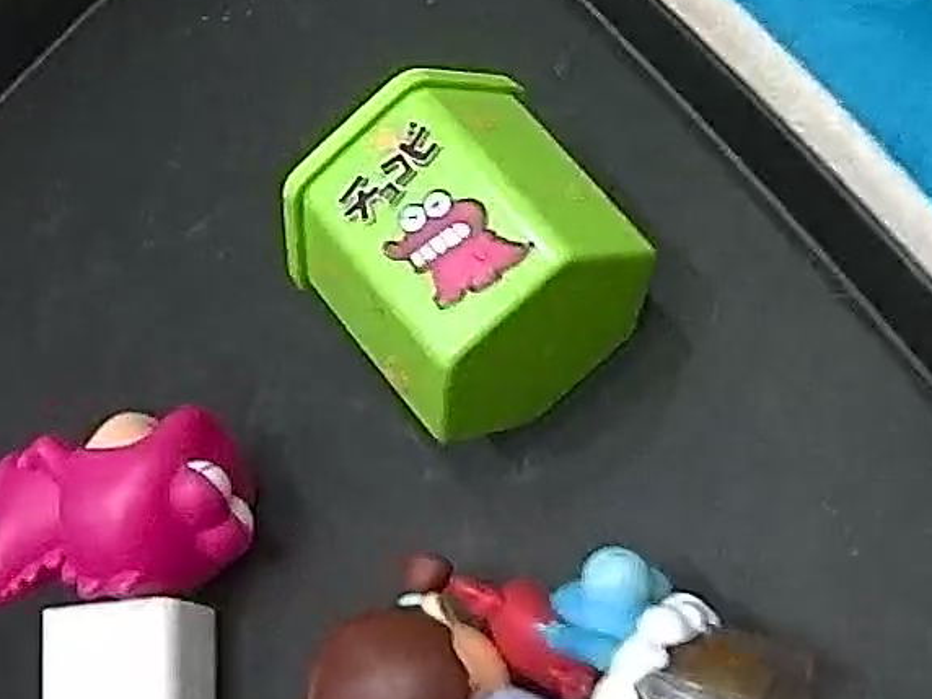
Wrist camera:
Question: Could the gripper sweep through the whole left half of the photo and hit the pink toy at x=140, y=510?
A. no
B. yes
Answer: B.

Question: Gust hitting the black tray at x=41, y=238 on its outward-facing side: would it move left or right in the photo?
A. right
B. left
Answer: A.

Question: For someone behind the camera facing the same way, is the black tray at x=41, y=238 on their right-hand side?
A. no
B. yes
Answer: A.

